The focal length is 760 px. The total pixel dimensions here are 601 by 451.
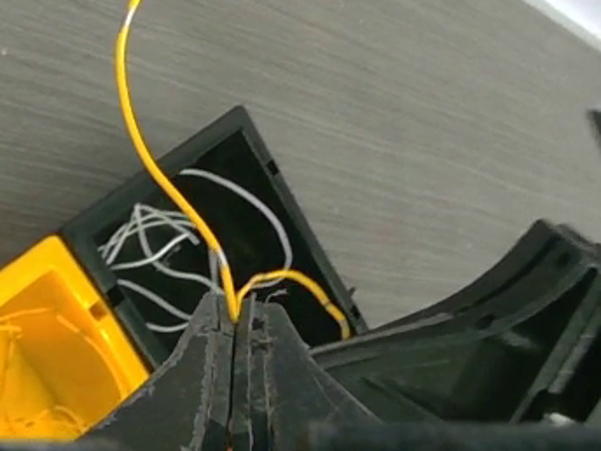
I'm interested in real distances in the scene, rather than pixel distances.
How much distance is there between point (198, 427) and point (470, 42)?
0.647 m

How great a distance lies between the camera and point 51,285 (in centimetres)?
29.2

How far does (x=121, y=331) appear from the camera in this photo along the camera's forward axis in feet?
0.992

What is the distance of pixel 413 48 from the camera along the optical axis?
2.017 feet

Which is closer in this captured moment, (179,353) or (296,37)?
(179,353)

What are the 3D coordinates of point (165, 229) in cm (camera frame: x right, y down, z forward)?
(-7.5, 0.2, 41.1)

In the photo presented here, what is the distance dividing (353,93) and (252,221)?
0.195 m

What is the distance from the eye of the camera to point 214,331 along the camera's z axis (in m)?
0.119

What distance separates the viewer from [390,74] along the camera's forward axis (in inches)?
23.18

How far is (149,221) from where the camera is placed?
395 millimetres

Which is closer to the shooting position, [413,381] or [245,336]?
[245,336]

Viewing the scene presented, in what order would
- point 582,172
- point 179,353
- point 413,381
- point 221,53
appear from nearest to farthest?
point 179,353, point 413,381, point 221,53, point 582,172

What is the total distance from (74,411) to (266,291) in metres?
0.122

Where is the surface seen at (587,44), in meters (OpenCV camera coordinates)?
(0.318, -0.201, 0.852)

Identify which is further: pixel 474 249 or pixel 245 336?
pixel 474 249

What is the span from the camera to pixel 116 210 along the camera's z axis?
30.9 cm

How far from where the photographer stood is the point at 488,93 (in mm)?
687

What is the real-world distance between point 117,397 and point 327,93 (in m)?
0.293

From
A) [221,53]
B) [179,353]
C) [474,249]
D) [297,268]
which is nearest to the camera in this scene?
[179,353]

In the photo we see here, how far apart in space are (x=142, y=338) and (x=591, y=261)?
0.172 metres

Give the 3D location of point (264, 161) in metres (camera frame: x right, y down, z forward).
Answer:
(-0.018, -0.031, 0.372)

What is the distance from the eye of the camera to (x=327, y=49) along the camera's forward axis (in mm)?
540

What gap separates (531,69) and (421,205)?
251 mm
